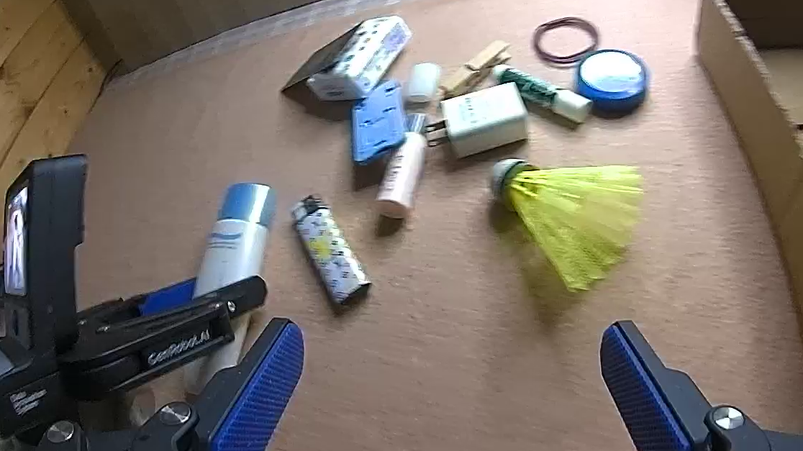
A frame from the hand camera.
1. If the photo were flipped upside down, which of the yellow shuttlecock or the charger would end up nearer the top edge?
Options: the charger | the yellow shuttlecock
the yellow shuttlecock
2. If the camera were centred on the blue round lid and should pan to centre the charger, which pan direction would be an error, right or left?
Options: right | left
right
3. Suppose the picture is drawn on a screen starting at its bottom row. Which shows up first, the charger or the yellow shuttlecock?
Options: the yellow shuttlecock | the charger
the yellow shuttlecock
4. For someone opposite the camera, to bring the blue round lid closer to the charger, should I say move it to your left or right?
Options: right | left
right
